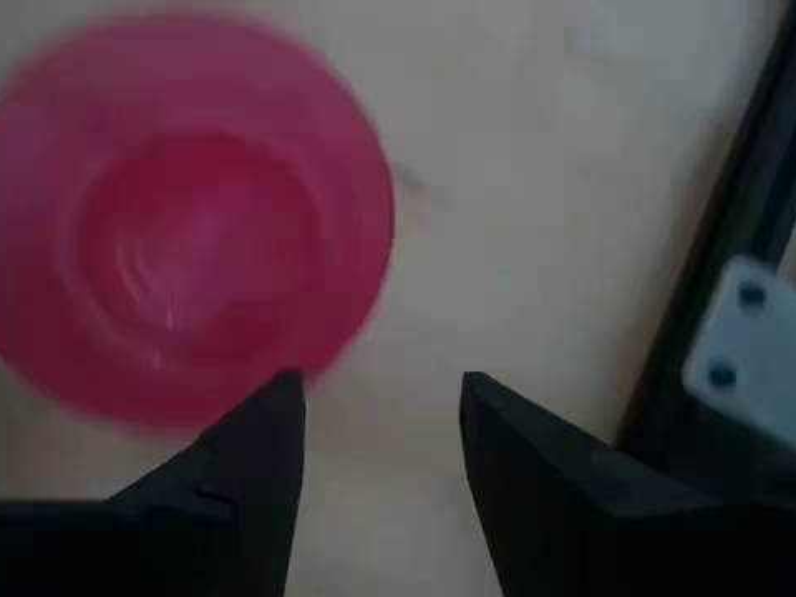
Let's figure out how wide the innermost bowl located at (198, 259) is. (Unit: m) Roughly 0.082 meters.
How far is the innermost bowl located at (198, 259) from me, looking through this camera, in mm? Roughly 186 millimeters.
